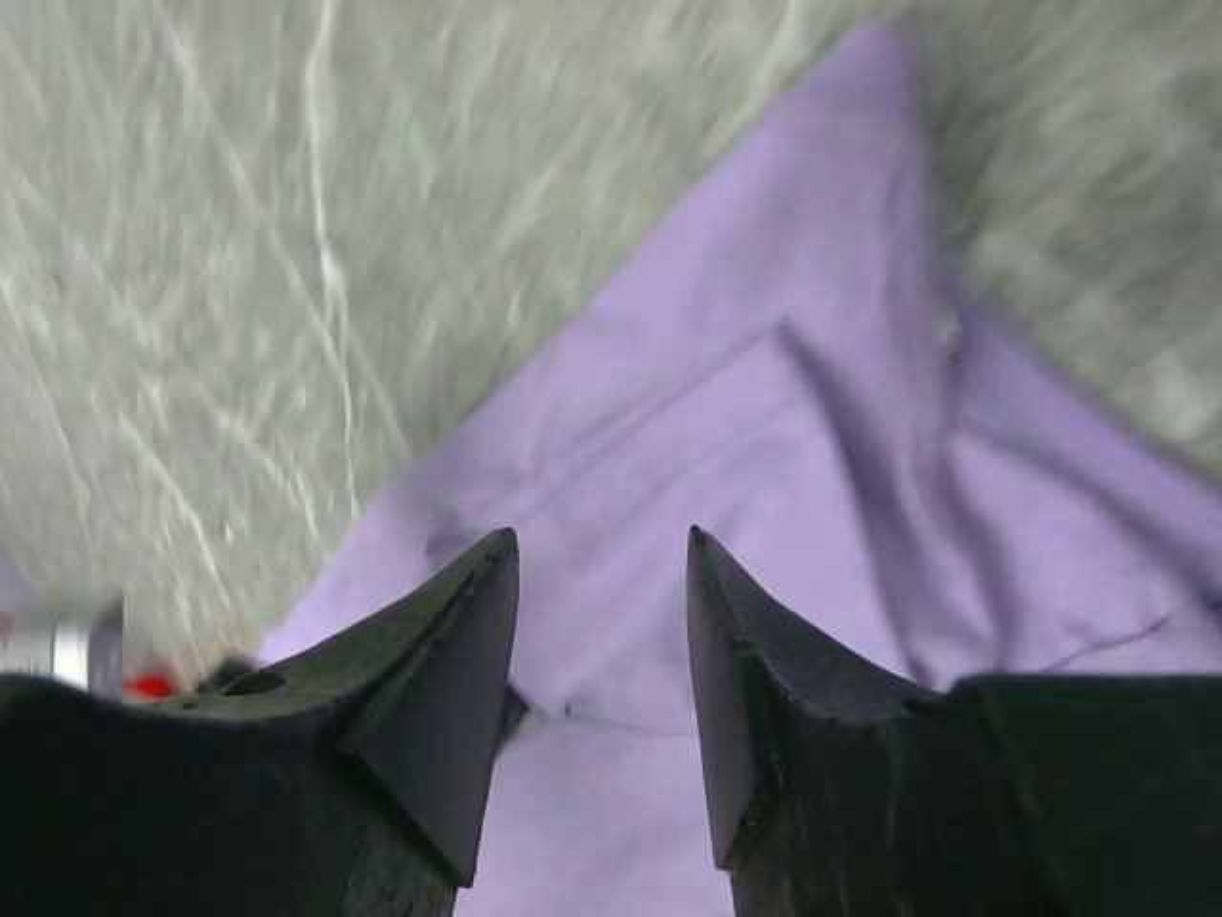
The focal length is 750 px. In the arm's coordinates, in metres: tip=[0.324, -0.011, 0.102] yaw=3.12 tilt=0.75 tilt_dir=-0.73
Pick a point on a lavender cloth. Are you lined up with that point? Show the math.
Lavender cloth: pixel (791, 383)
Spot straight below the gripper: (780, 424)
Offset right in the picture ≈ 0.002 m
Offset up in the picture ≈ 0.012 m
Picture right, in the arm's axes = (cos(yaw), sin(yaw)) = (cos(3.12), sin(3.12)) = (-1.000, 0.022)
Picture up, in the arm's axes = (-sin(yaw), cos(yaw)) = (-0.022, -1.000)
Move = offset right × picture right + offset up × picture up = 0.002 × (-1.000, 0.022) + 0.012 × (-0.022, -1.000) = (-0.002, -0.012) m
Target = tip + move = (0.324, -0.011) + (-0.002, -0.012) = (0.322, -0.023) m
Distance to move = √((-0.002)² + (-0.012)²) = 0.012 m
Lined up (within 0.02 m)? 0.012 < 0.02, so yes
